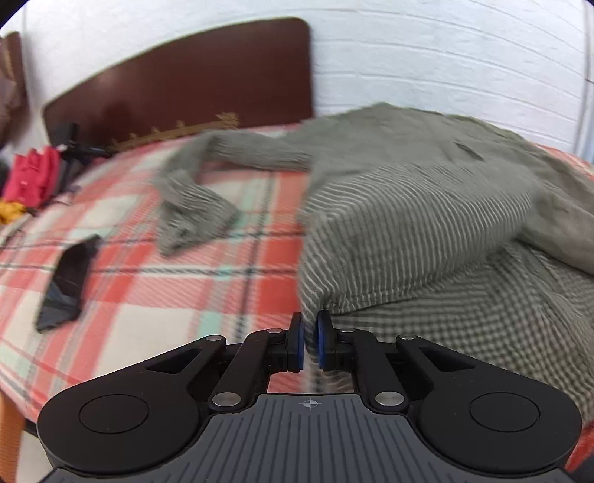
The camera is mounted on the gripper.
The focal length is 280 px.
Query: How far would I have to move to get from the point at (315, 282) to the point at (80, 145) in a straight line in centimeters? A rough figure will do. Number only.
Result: 71
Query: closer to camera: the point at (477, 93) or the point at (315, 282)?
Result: point at (315, 282)
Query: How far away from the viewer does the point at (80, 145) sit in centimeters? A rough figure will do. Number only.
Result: 48
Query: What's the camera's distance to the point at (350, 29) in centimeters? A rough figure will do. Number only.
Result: 43
